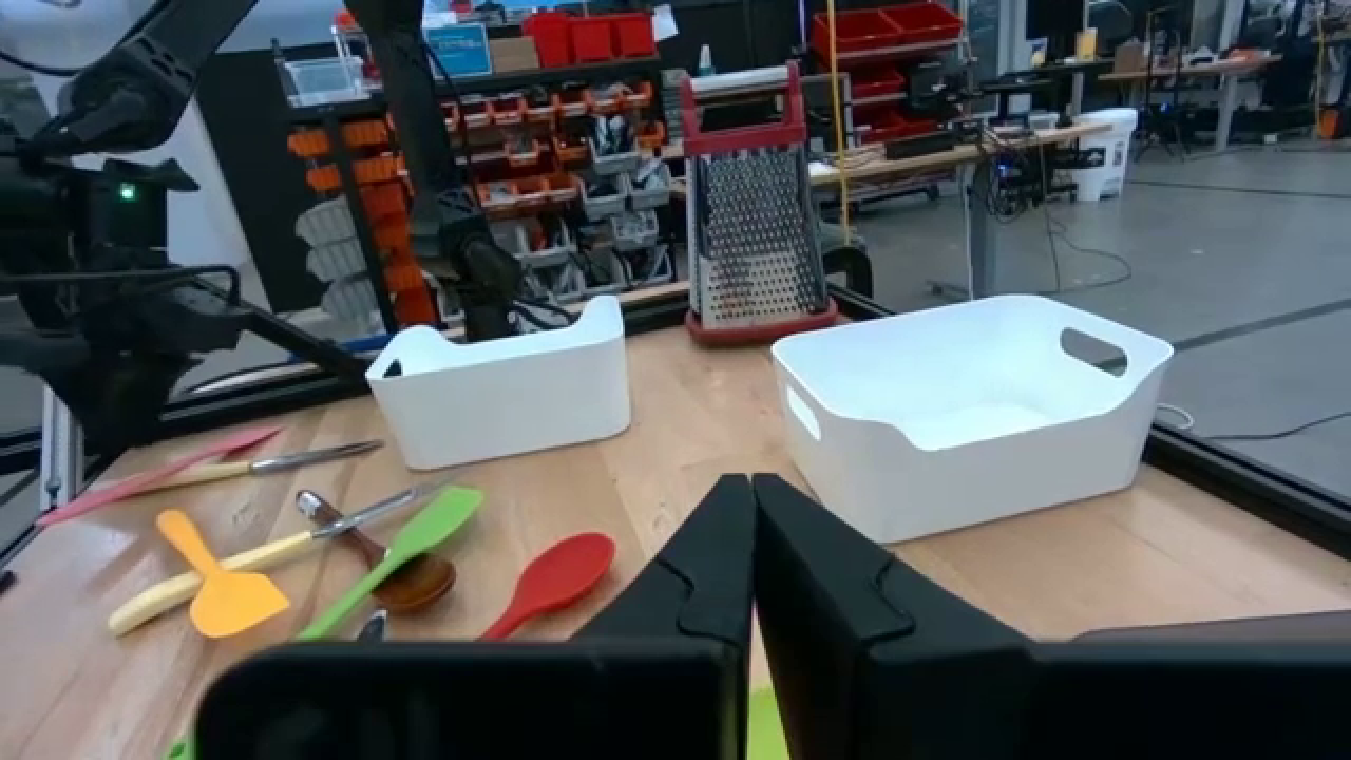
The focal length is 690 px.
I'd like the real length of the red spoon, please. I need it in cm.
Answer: ~7.2 cm
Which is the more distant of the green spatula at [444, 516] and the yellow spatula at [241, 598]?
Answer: the green spatula
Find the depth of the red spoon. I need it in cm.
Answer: ~36.9 cm
